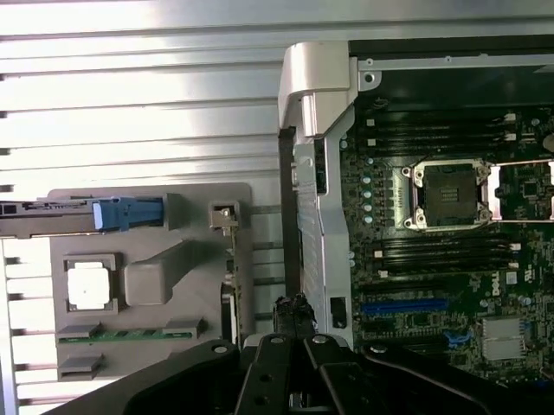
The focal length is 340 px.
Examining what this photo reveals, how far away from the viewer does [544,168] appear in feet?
1.198

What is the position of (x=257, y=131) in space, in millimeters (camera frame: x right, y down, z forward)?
(-21, -87, 373)

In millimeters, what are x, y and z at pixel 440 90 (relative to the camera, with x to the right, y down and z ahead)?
(135, -100, 279)

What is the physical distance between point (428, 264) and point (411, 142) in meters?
0.132

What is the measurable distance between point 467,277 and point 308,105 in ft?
0.917

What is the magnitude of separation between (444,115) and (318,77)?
215 mm

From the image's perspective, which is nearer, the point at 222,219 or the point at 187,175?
the point at 222,219

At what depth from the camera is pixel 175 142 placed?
373mm

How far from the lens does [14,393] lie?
1.239 ft

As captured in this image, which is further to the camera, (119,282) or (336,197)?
(119,282)

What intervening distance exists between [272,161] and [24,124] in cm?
27.3

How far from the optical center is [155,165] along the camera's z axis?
0.373 m

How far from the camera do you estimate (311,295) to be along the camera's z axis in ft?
0.931

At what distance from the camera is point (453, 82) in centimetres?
25.3

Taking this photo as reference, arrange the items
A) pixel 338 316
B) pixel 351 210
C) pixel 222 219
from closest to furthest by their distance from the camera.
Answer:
pixel 338 316, pixel 222 219, pixel 351 210

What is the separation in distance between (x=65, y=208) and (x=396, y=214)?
30.0cm

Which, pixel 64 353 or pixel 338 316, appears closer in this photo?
pixel 338 316

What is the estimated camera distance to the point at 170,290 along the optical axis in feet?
0.789

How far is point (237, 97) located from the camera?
1.215 ft

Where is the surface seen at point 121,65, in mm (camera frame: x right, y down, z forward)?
(-168, -159, 366)

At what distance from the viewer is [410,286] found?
364mm

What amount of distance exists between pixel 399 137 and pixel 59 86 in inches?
14.56

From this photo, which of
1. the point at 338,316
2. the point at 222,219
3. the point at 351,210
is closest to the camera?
the point at 338,316
